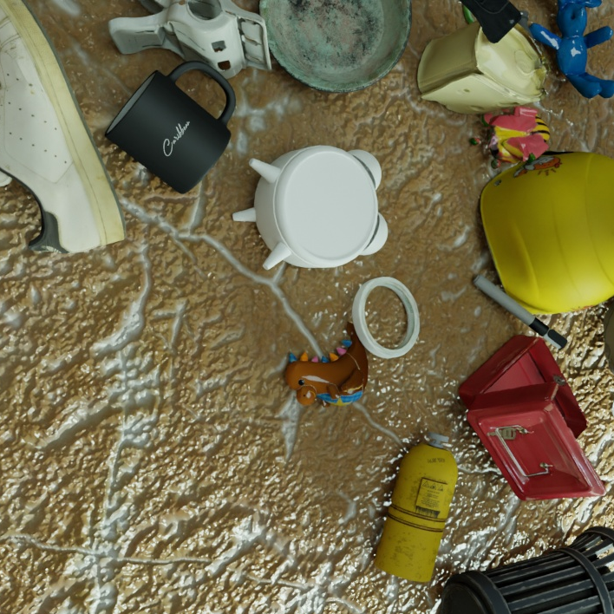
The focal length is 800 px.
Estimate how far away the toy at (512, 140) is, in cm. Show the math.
Endpoints: (485, 143), (549, 129)
True size: about 8.0 cm
Size in the image = sqrt((549 - 485)^2 + (143 - 129)^2) = 66 px
Depth = focal length * true size / size in the image = 800 * 8.0 / 66 = 97.0 cm
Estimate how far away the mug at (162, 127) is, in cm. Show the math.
Endpoints: (220, 73), (145, 168)
True size: about 11.3 cm
Size in the image = sqrt((220 - 145)^2 + (168 - 73)^2) = 121 px
Depth = focal length * true size / size in the image = 800 * 11.3 / 121 = 74.7 cm
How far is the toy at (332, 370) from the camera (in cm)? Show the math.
Endpoints: (289, 386), (364, 346)
True size: about 9.4 cm
Size in the image = sqrt((364 - 289)^2 + (386 - 346)^2) = 85 px
Depth = focal length * true size / size in the image = 800 * 9.4 / 85 = 88.5 cm
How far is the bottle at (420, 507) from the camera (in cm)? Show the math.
Endpoints: (438, 434), (401, 578)
True size: about 17.4 cm
Size in the image = sqrt((438 - 401)^2 + (578 - 434)^2) = 149 px
Depth = focal length * true size / size in the image = 800 * 17.4 / 149 = 93.4 cm
